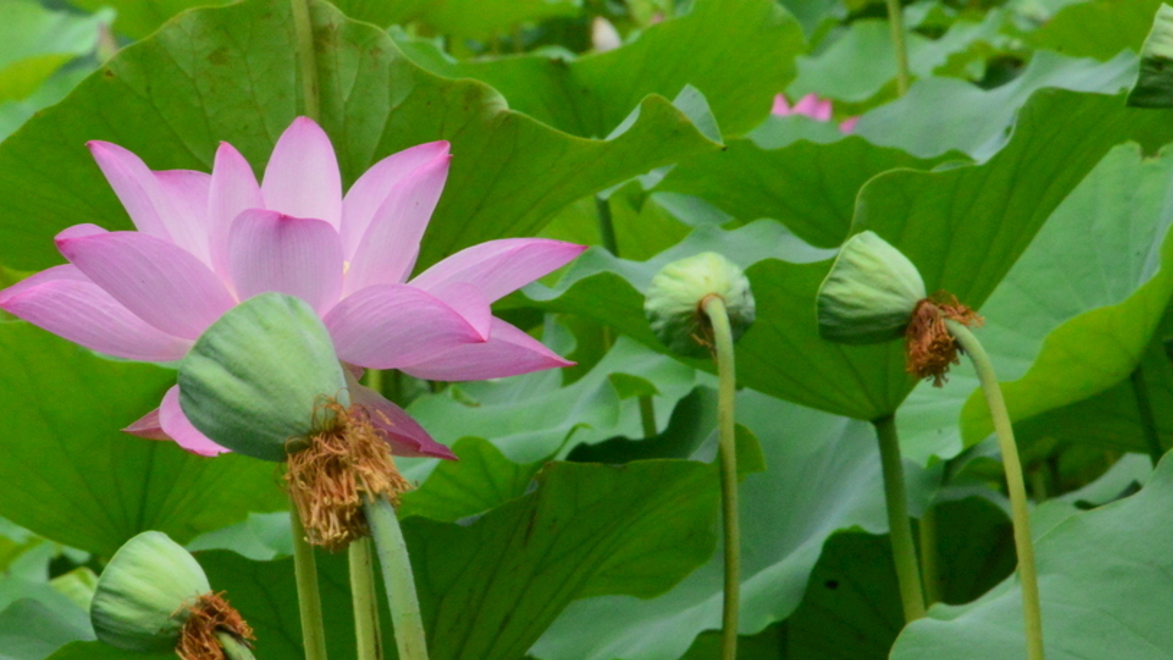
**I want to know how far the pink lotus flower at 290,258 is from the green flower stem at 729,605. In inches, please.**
About 12 inches.

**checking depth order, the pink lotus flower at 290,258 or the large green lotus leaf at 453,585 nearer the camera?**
The pink lotus flower.

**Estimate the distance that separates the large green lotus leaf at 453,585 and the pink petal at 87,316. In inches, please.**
About 11 inches.

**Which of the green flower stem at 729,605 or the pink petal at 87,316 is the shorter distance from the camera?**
The pink petal.

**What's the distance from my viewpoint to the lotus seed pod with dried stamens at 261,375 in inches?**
About 30 inches.

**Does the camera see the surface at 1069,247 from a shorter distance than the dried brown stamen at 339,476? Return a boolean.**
False

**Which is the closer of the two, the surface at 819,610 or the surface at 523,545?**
The surface at 523,545.

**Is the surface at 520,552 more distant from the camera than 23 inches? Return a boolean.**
True

